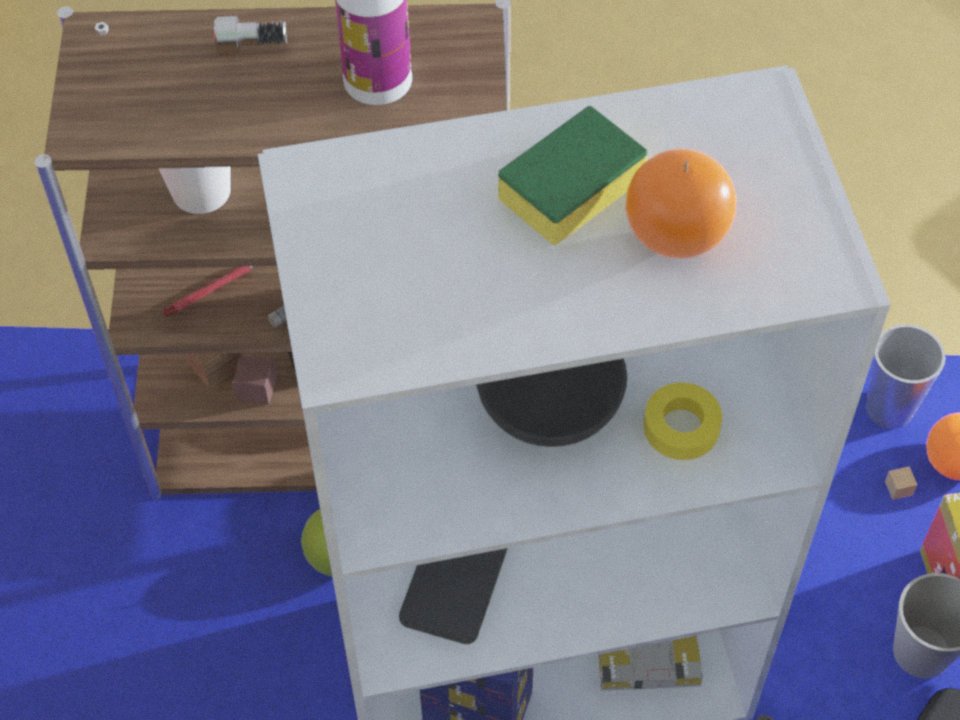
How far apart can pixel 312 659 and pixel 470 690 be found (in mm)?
235

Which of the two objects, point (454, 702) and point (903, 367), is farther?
point (903, 367)

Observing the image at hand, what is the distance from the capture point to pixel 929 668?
5.724 ft

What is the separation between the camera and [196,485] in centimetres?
189.2

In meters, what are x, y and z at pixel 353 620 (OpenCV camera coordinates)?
(-0.113, 0.232, 1.546)

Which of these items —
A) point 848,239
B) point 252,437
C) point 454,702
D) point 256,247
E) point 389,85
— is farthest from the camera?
point 252,437

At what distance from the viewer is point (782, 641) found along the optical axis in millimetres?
1800

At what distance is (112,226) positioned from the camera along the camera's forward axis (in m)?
1.561

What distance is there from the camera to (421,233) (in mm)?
1177

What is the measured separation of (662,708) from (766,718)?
0.346 ft

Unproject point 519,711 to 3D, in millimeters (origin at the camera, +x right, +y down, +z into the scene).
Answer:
(39, 344, 1697)

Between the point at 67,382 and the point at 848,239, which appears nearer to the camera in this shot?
the point at 848,239

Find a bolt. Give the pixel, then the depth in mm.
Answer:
[246, 34], 1468 mm

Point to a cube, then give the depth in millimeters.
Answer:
(901, 483), 1875 millimeters

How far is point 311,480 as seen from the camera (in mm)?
1894

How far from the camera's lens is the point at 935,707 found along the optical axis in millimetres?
1749

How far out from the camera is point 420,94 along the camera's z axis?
1460 millimetres

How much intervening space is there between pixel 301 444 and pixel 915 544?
675mm

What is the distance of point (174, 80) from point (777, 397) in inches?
22.45
